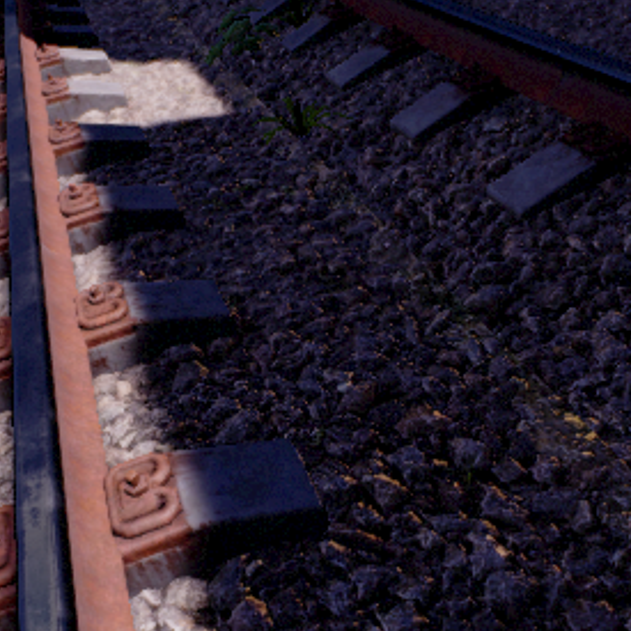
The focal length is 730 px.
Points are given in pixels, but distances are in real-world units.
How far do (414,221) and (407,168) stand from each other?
37 cm

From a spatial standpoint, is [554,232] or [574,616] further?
[554,232]

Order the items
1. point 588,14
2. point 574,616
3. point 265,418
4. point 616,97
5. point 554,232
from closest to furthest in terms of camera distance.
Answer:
point 574,616, point 265,418, point 554,232, point 616,97, point 588,14

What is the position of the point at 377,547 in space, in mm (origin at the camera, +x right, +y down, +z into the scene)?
(122, 468, 1438)

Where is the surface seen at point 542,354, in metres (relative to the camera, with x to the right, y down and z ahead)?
(0.58, 0.11, 1.91)

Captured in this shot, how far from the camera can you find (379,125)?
321 cm

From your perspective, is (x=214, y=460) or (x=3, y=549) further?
(x=214, y=460)

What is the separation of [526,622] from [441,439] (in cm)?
50

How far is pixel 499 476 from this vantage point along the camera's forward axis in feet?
5.26

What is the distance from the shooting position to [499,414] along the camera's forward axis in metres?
1.77

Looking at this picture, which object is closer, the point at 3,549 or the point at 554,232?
the point at 3,549

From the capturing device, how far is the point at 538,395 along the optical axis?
1.81 metres

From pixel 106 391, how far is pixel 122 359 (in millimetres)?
101

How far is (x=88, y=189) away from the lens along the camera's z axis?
265 centimetres

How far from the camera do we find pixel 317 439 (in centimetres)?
170

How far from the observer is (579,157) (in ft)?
7.90

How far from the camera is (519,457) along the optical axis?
165 cm

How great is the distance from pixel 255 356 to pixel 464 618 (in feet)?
3.04

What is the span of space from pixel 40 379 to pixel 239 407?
1.64 feet

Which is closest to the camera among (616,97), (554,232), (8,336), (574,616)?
(574,616)

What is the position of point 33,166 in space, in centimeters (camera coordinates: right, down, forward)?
(-108, -56, 281)

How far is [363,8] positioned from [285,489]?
342 centimetres

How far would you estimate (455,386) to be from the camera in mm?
1843
